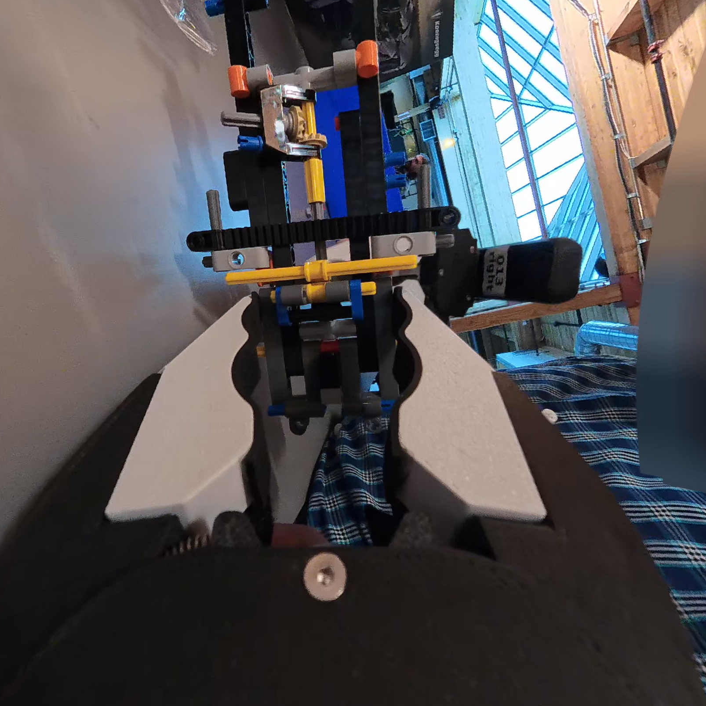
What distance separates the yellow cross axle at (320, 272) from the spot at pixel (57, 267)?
I get 8 cm.
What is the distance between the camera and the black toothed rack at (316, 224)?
I'd estimate 13 cm.
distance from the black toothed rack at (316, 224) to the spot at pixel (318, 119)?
It's about 42 cm.
